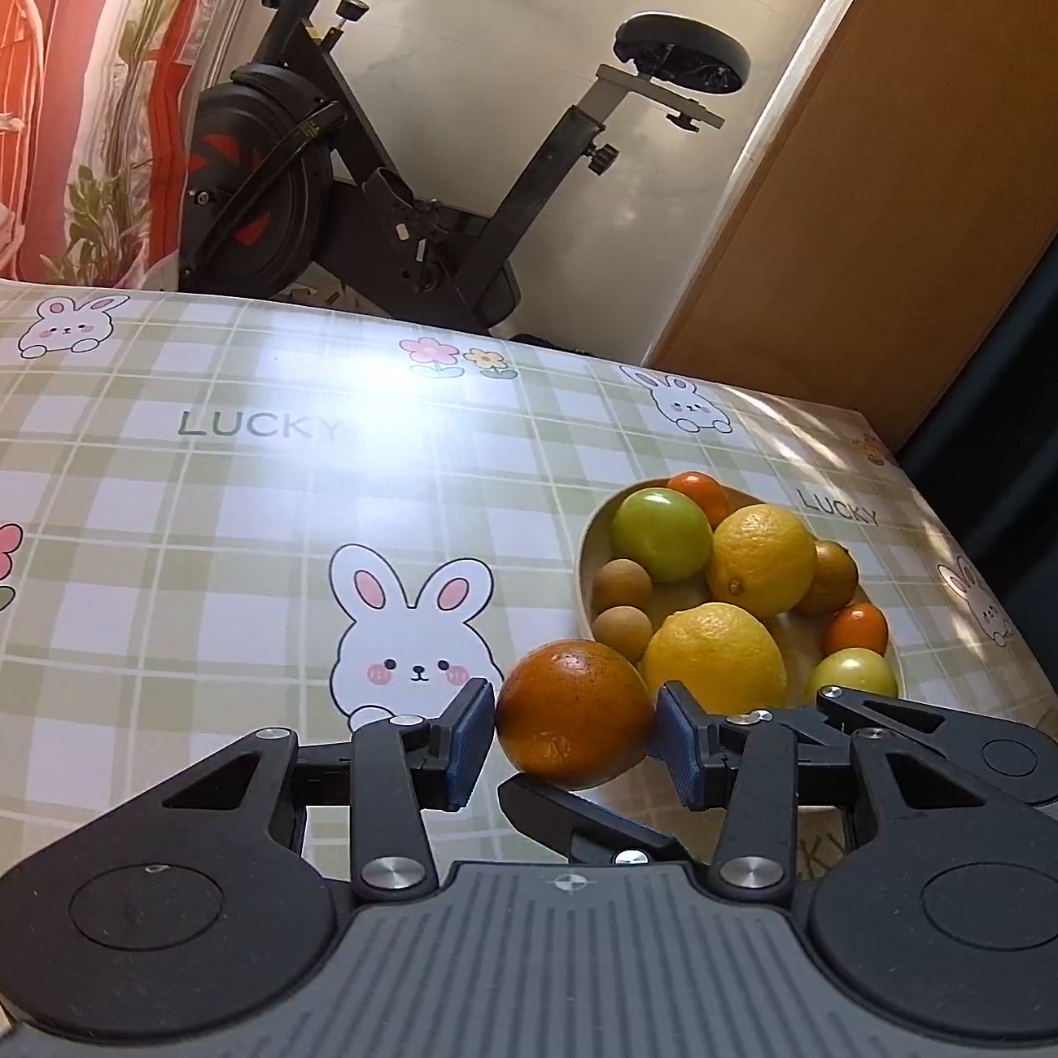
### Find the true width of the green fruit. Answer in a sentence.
The width across the green fruit works out to 1.9 in.

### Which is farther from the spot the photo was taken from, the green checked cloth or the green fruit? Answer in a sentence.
Comparing the green fruit and the green checked cloth, the more distant object is the green fruit.

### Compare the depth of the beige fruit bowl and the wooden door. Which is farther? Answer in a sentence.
Of the beige fruit bowl and the wooden door, the one sitting further away is the wooden door.

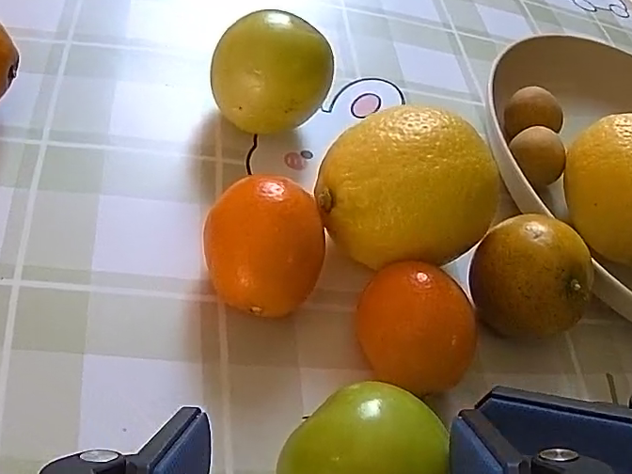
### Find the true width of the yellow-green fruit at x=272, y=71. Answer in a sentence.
The width across the yellow-green fruit at x=272, y=71 works out to 1.7 in.

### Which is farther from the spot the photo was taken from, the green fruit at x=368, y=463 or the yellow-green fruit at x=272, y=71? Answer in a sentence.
Comparing the yellow-green fruit at x=272, y=71 and the green fruit at x=368, y=463, the more distant object is the yellow-green fruit.

